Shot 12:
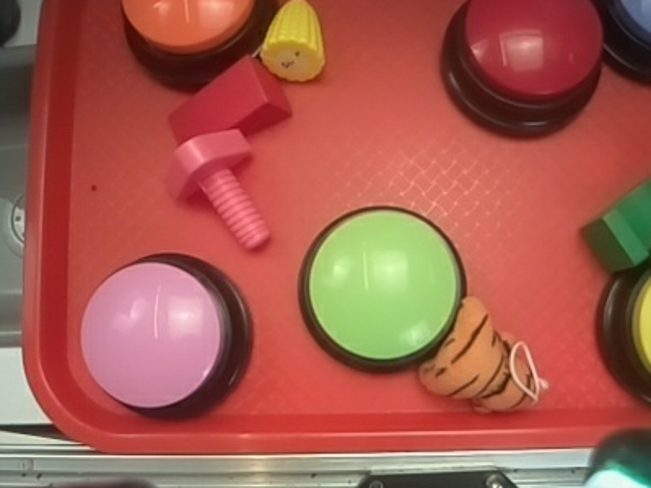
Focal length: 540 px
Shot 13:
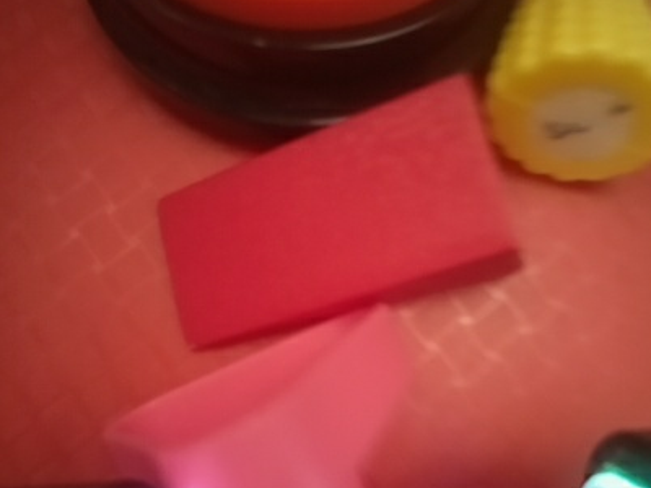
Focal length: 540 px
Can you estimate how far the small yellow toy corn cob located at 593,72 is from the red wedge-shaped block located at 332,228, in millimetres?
47 mm
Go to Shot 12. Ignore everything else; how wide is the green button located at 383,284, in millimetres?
78 mm
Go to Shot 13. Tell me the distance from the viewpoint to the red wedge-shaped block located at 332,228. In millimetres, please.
88 mm
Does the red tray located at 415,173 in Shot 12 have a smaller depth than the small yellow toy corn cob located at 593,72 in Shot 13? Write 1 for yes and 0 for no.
0
